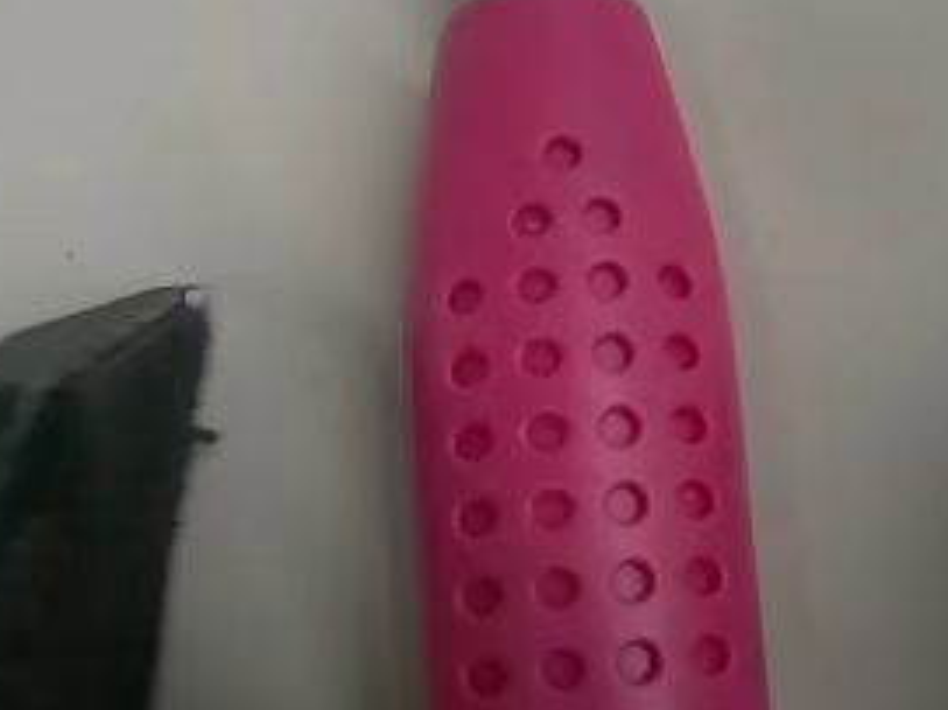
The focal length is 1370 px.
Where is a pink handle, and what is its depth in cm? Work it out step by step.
Location: (585, 508)
Endpoints: (425, 564), (749, 538)
Size in the image = sqrt((749 - 425)^2 + (564 - 538)^2) = 325 px
True size: about 2.0 cm
Depth = focal length * true size / size in the image = 1370 * 2.0 / 325 = 8.4 cm
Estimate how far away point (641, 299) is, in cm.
8.7
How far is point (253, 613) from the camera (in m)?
0.094
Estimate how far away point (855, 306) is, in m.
0.100
